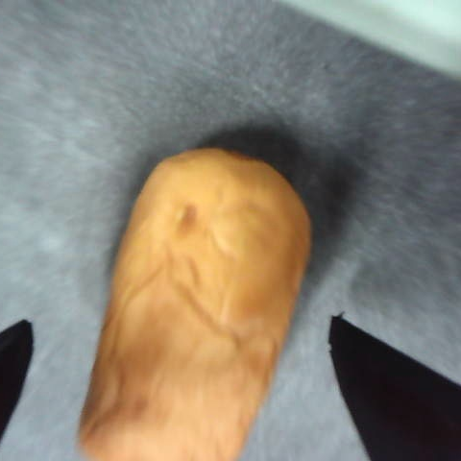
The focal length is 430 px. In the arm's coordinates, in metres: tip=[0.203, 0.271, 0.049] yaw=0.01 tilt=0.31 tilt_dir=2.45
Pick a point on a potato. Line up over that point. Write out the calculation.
Potato: pixel (201, 317)
Where the gripper would land: (183, 333)
Error right in the image ≈ 0.009 m
Error up in the image ≈ 0.014 m
Image right, in the arm's axes = (cos(yaw), sin(yaw)) = (cos(0.01), sin(0.01)) = (1.000, 0.010)
Image up, in the arm's axes = (-sin(yaw), cos(yaw)) = (-0.010, 1.000)
Move = error right × image right + error up × image up = 0.009 × (1.000, 0.010) + 0.014 × (-0.010, 1.000) = (0.009, 0.014) m
Goal = tip + move = (0.203, 0.271) + (0.009, 0.014) = (0.212, 0.285) m
Length of the move = √(0.009² + 0.014²) = 0.017 m
Already lined up (within 0.02 m)? 0.017 < 0.02, so yes
